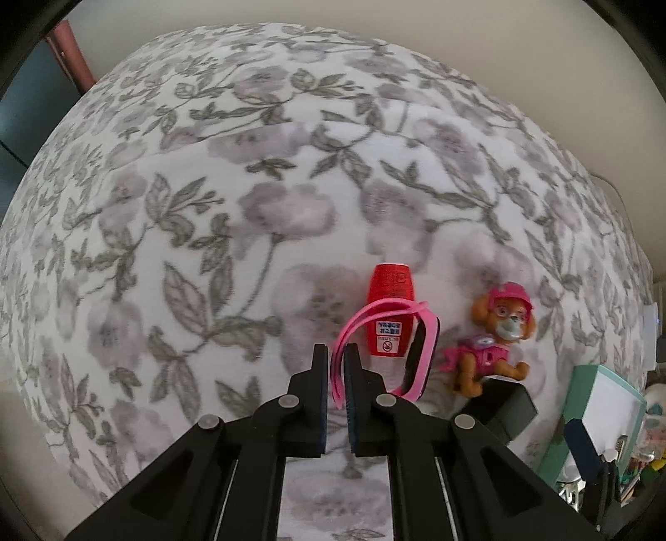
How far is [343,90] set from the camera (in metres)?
0.19

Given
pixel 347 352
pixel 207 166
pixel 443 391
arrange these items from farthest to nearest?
pixel 207 166 > pixel 443 391 > pixel 347 352

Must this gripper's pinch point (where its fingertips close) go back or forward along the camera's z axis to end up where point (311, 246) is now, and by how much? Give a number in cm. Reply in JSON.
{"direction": "forward", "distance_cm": 2.8}

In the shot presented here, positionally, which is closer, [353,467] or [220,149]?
[353,467]

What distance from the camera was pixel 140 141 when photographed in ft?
0.58

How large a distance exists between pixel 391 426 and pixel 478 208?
17.6 centimetres

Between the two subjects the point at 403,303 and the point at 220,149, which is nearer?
the point at 403,303

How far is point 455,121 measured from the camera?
19.2cm

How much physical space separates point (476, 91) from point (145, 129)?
15.49 inches

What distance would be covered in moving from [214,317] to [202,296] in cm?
1.6

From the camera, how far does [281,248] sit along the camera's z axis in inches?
6.21

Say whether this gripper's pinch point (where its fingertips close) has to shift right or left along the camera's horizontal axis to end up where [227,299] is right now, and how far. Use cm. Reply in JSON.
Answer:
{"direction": "left", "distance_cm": 6.5}

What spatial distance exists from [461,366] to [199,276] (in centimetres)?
17.2

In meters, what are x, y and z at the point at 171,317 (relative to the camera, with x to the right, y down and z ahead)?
(-0.106, 0.021, 0.144)

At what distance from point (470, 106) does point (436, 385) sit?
0.942 ft

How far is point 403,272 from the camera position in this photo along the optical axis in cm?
13.8

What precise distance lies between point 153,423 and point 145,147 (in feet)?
0.81

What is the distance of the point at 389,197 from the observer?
16.2cm

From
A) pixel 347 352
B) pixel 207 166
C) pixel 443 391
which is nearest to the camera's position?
pixel 347 352

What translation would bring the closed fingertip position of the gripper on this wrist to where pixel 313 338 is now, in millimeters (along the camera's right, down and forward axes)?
(-11, -4, 17)

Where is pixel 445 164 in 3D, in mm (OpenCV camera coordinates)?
(92, -99, 177)

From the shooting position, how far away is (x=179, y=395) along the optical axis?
13.3 cm

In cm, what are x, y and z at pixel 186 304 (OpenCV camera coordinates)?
(-9.4, 1.2, 14.7)

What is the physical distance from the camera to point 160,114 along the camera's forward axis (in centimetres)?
18.6

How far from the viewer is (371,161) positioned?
172 millimetres

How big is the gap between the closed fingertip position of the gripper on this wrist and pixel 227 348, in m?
0.06

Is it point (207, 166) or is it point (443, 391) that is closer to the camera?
point (443, 391)
